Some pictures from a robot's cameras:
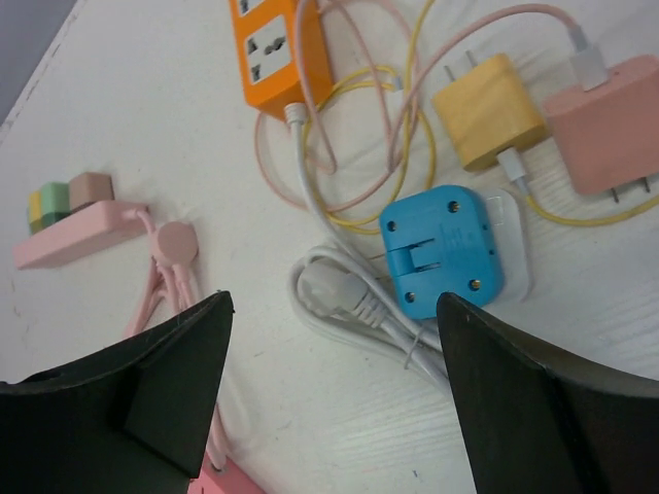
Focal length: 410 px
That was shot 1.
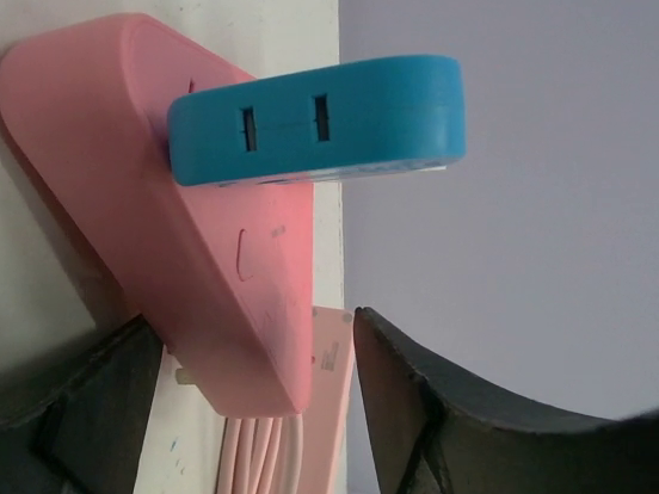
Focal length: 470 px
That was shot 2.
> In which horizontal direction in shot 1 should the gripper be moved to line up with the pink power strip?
Left.
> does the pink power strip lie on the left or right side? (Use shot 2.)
Left.
